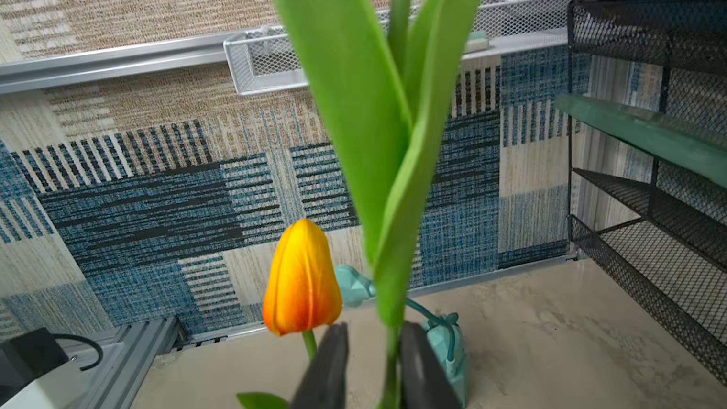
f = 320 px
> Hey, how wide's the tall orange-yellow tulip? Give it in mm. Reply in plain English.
27 mm wide.
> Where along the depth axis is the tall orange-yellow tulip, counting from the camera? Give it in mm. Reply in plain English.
Approximately 128 mm.
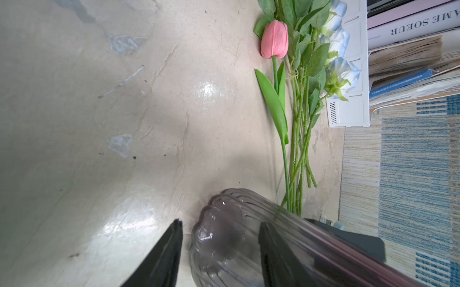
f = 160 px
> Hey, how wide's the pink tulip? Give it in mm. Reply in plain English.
34 mm wide.
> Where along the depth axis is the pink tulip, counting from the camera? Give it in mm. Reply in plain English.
Approximately 209 mm.
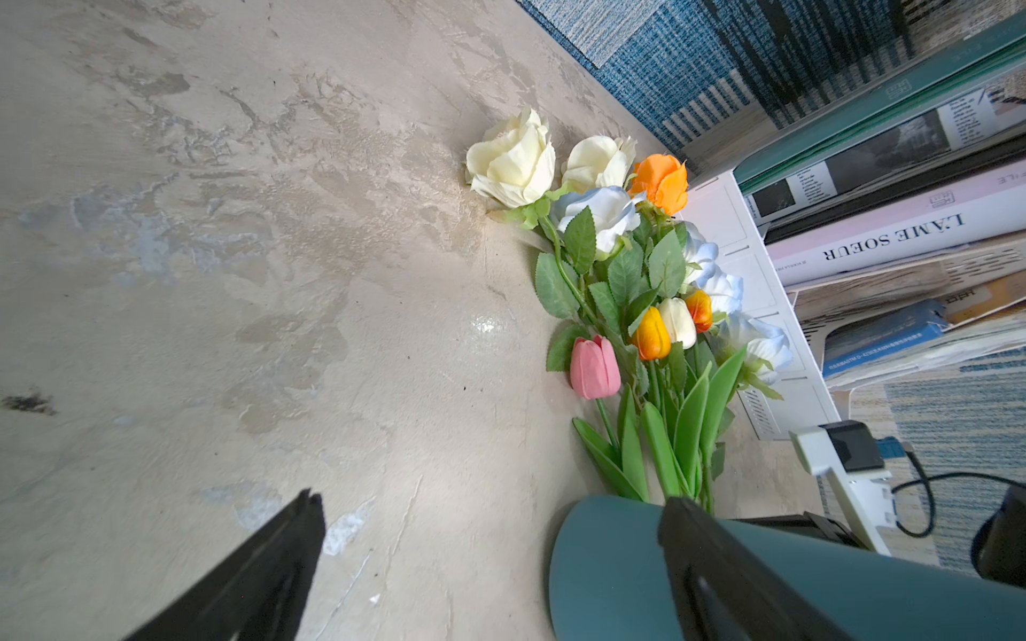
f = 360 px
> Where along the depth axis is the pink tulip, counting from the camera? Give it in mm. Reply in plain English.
Approximately 265 mm.
